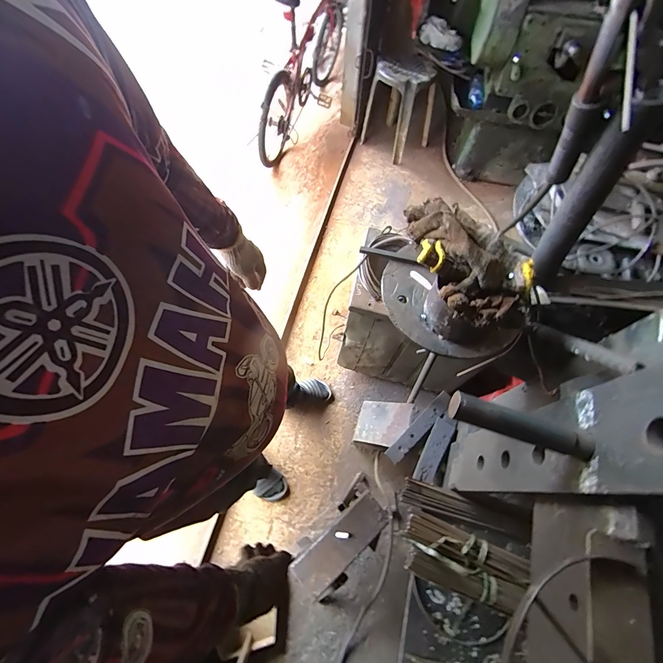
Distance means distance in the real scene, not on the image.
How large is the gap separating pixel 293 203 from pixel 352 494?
1557mm

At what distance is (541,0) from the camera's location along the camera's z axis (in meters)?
1.310

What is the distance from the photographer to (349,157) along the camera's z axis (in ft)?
6.614

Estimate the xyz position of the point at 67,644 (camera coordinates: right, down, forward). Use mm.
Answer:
(-175, 207, 212)

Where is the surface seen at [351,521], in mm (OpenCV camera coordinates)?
(54, 516, 868)

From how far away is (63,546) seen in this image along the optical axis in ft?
0.552

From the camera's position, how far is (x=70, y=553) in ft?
0.571

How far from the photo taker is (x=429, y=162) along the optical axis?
2063 millimetres

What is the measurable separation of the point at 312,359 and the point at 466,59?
1.822 metres

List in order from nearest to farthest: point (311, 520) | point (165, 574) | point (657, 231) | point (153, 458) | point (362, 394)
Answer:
point (153, 458)
point (165, 574)
point (657, 231)
point (311, 520)
point (362, 394)

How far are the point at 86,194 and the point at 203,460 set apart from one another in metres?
0.213

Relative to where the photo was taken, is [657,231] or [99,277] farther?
[657,231]

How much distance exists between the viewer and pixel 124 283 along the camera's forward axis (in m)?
0.195

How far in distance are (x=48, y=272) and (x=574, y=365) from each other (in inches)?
28.62

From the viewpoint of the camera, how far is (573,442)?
1.185 ft

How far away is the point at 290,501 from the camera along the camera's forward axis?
3.746ft

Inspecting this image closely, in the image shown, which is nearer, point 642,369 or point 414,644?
point 642,369

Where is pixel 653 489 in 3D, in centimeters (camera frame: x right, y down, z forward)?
(29.2, 14.3, 29.0)

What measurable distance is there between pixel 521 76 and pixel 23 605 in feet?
6.960

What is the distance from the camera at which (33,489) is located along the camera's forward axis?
14.4 centimetres

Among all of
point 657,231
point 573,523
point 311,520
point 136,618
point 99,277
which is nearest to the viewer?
point 99,277

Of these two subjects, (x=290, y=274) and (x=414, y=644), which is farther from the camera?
(x=290, y=274)

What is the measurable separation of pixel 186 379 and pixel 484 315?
1.191 feet
